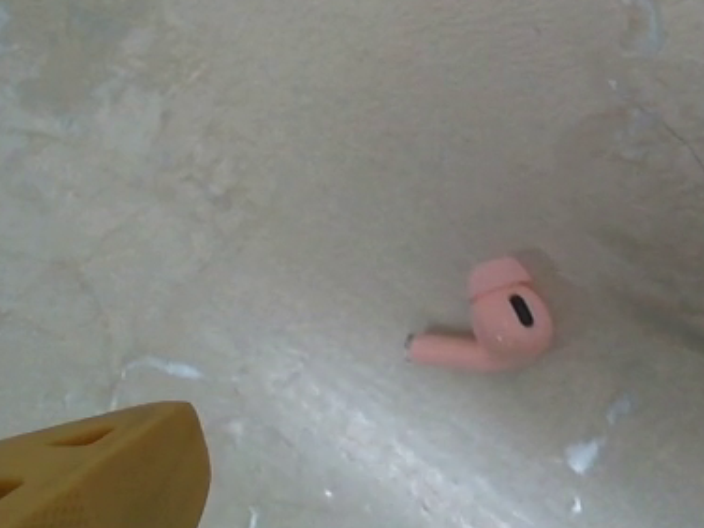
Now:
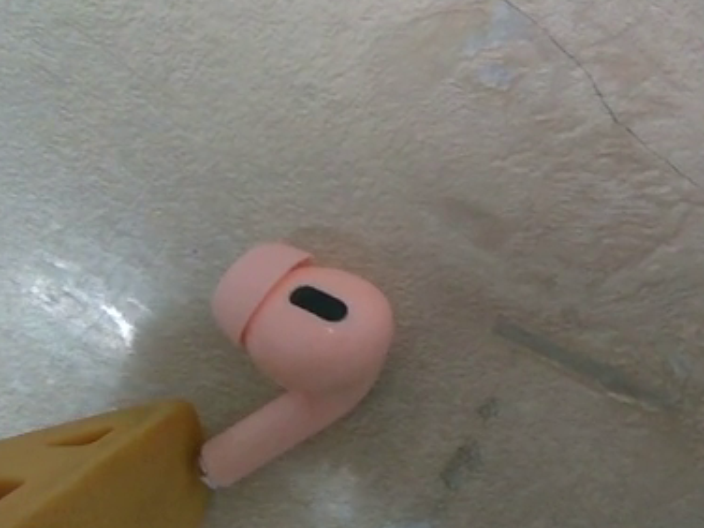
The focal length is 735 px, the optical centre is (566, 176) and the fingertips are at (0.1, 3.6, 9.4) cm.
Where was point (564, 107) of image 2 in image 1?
[676, 170]
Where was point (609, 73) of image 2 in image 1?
out of view
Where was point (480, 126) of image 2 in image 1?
[624, 183]
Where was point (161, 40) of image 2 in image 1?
[438, 141]
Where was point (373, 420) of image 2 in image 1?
[559, 374]
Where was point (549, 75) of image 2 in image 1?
[666, 150]
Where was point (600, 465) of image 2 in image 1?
out of view
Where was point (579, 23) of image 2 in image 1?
[684, 117]
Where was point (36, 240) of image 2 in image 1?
[368, 260]
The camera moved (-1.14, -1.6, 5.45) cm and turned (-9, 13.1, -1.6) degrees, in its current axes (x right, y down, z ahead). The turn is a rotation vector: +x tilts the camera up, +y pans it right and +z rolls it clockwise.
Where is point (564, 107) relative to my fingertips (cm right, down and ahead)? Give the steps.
Same point in image 1: (676, 170)
Lens distortion: small
With the camera's turn undone = (676, 170) rotated by (9, -13.1, 1.6) degrees = (509, 54)
Disparity in x = 509 - 564 = -55 px
Pixels from centre = 509 - 566 = -57 px
Depth = (focal length × move right - pixels from centre × move ahead) / disparity = (735 × (-1.14) - (-57) × 5.45) / (-55) = (-837.9 - (-310.65)) / (-55) = -527.25 / (-55) = 9.6 cm
Right of the camera = (x - centre x) × depth / focal length = (564 - 566) × 9.6 / 735 = 0.0 cm
Down from the camera = (y - centre y) × depth / focal length = (107 - 176) × 9.6 / 735 = -0.9 cm
Offset = (right, down, depth) - fingertips = (0.0, -0.9, 9.6) - (0.1, 3.6, 9.4) = (-0.1, -4.5, 0.2) cm
Would closing now pinch that exact spot? no
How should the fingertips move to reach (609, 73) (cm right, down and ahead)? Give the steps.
Same point in image 1: out of view, so can't triangulate
Estimated depth ≈ 9.5 cm
Right of the camera = (x - centre x) × depth / focal length = (609 - 566) × 9.5 / 735 = 0.6 cm
Down from the camera = (y - centre y) × depth / focal length = (73 - 176) × 9.5 / 735 = -1.3 cm
Offset = (right, down, depth) - fingertips = (0.6, -1.3, 9.5) - (0.1, 3.6, 9.4) = (0.5, -4.9, 0.1) cm
Would closing now pinch that exact spot? no
